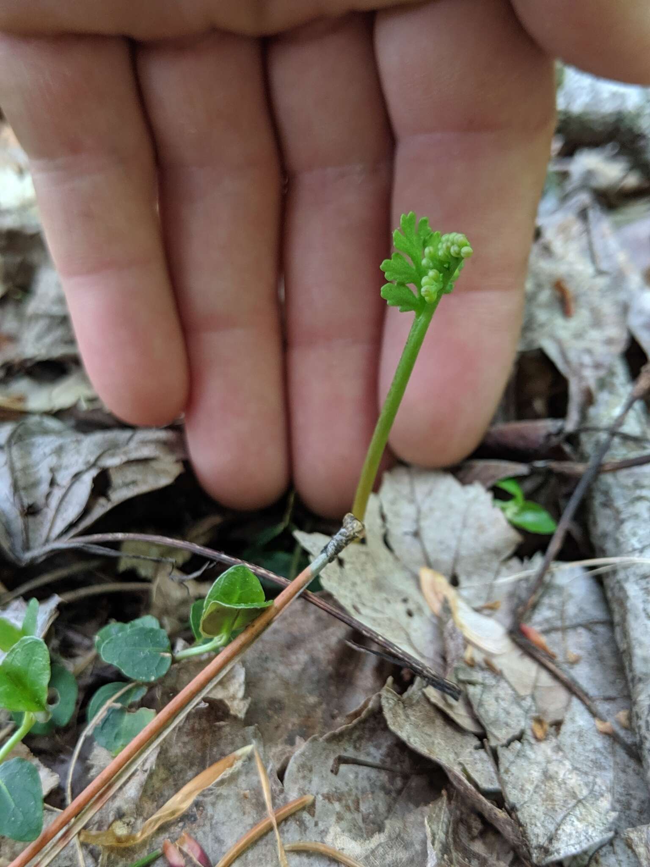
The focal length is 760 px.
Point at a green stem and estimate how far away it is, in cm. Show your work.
Position in the image: (392, 408)
Edge pixels: (353, 514), (440, 292)
Size in pixels = sqrt((440 - 353)^2 + (514 - 292)^2) = 238 px
True size ≈ 3.4 cm
Distance = focal length * true size / size in pixels = 760 * 3.4 / 238 = 10.9 cm
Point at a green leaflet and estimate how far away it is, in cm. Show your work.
Position in the image: (232, 603)
Edge pixels: (205, 636), (254, 575)
Size in pixels = sqrt((254 - 205)^2 + (636 - 575)^2) = 78 px
True size ≈ 1.1 cm
Distance = focal length * true size / size in pixels = 760 * 1.1 / 78 = 10.7 cm
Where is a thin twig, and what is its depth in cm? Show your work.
Position in the image: (266, 575)
Edge pixels: (51, 544), (457, 689)
Size in pixels = sqrt((457 - 51)^2 + (689 - 544)^2) = 431 px
True size ≈ 6.3 cm
Distance = focal length * true size / size in pixels = 760 * 6.3 / 431 = 11.1 cm
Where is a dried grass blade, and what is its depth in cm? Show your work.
Position in the image: (167, 807)
Edge pixels: (95, 845), (250, 748)
Size in pixels = sqrt((250 - 95)^2 + (845 - 748)^2) = 183 px
True size ≈ 2.4 cm
Distance = focal length * true size / size in pixels = 760 * 2.4 / 183 = 10.0 cm
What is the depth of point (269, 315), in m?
0.161
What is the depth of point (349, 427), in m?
0.159
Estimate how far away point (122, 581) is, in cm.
12.9
